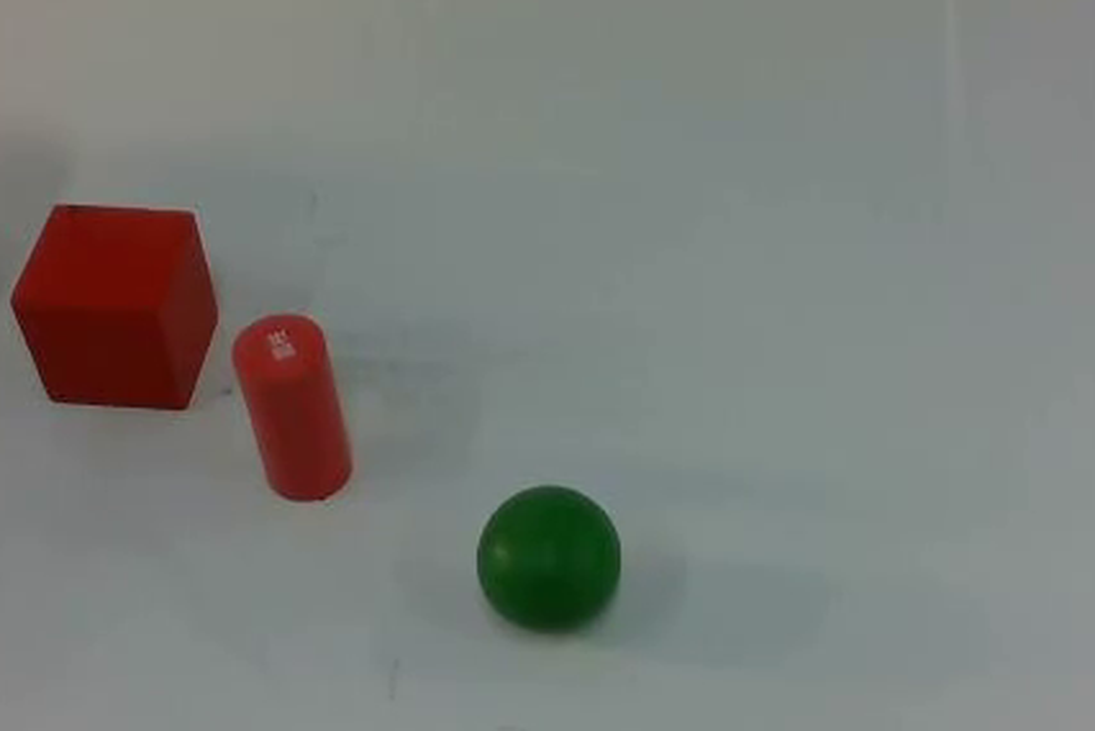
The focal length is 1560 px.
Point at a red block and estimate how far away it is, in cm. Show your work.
Location: (114, 291)
Endpoints: (13, 301), (215, 312)
Size in the image = √((215 - 13)² + (312 - 301)²) = 202 px
Real size ≈ 7.0 cm
Distance from the camera = focal length · real size / size in the image = 1560 · 7.0 / 202 = 54.1 cm
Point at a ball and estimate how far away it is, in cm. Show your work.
Location: (547, 552)
Endpoints: (548, 486), (548, 629)
Size in the image = 629 - 486 = 143 px
Real size ≈ 4.2 cm
Distance from the camera = focal length · real size / size in the image = 1560 · 4.2 / 143 = 45.8 cm
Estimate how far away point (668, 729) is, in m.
0.44
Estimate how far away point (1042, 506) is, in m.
0.49
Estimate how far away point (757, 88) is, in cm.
63.3
